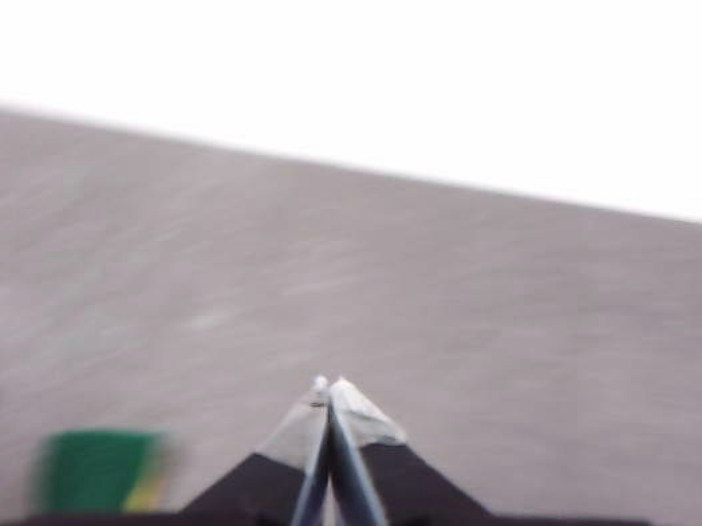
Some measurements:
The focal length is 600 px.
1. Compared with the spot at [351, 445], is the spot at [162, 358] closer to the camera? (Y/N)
N
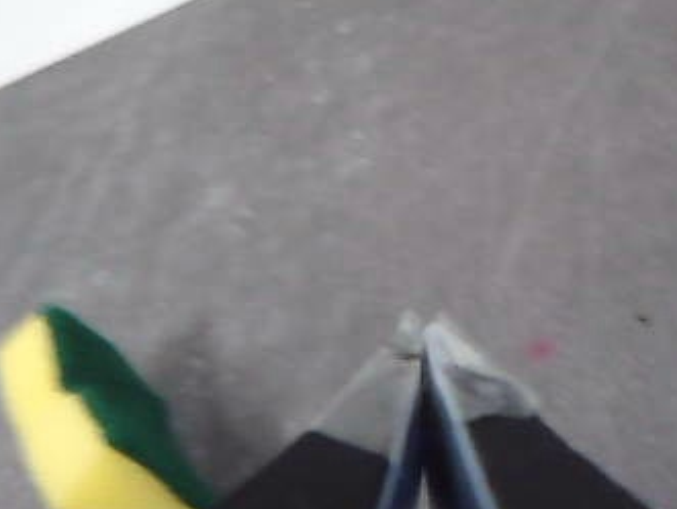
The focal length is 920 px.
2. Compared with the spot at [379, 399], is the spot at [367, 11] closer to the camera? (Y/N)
N
